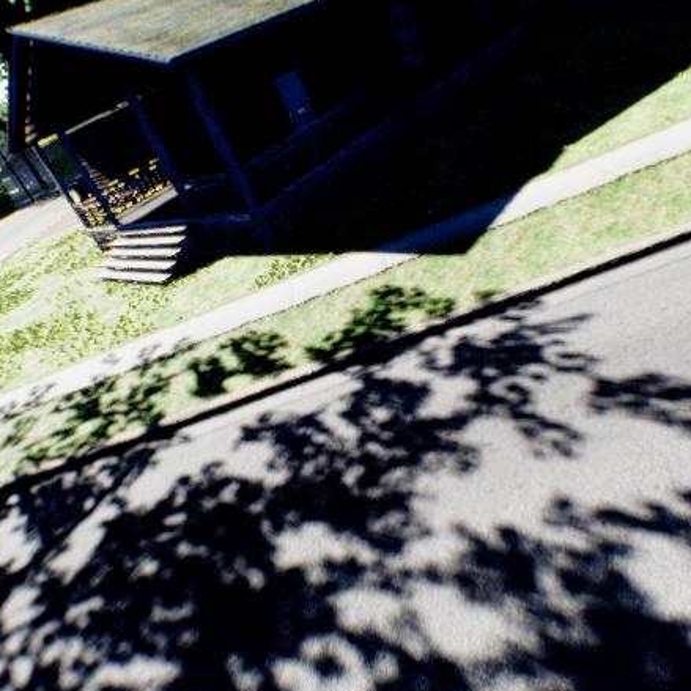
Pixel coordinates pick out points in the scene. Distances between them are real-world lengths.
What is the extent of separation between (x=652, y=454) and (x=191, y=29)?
10787 mm

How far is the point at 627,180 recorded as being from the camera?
8043 millimetres

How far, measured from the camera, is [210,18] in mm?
10230

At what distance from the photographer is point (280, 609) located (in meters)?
4.47

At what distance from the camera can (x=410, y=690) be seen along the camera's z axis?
3.68 meters

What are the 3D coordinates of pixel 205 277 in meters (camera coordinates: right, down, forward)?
(-3.43, -1.69, 11.97)

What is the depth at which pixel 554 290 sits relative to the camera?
6.66 metres

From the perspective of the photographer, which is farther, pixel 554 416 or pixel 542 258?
pixel 542 258

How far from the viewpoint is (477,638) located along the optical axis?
379 cm

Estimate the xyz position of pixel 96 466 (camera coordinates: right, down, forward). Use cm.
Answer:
(-357, 170, 719)

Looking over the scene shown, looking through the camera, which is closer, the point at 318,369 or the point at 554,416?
the point at 554,416

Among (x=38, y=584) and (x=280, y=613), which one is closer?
(x=280, y=613)

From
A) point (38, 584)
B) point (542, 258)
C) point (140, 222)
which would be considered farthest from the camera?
point (140, 222)

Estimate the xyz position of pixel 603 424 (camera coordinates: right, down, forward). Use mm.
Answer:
(2318, 682, 4802)

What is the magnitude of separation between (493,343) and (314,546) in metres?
3.13

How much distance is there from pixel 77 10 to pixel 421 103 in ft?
32.2

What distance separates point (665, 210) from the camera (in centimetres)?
699

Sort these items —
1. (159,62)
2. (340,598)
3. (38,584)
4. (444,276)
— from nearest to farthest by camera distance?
(340,598) < (38,584) < (444,276) < (159,62)

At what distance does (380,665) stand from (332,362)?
12.2ft

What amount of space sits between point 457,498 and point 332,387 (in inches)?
95.2

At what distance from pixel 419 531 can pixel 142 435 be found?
175 inches

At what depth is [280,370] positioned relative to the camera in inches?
285

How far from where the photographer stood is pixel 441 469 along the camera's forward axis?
16.5 ft
